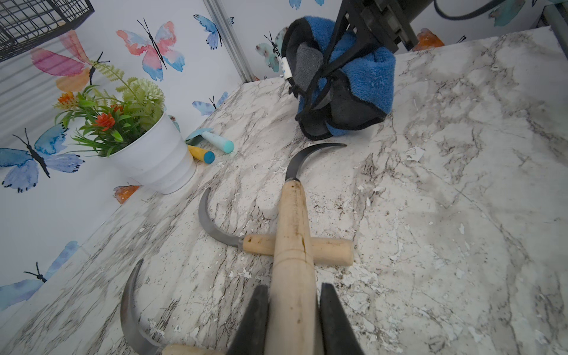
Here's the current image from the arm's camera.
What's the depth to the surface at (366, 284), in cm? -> 18.4 cm.
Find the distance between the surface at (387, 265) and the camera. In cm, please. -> 18.8 cm.
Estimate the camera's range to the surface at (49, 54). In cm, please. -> 37.1 cm.
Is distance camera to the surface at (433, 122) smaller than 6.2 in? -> Nope.
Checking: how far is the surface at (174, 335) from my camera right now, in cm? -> 21.7 cm.
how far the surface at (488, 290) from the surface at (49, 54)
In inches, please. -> 27.6 in.
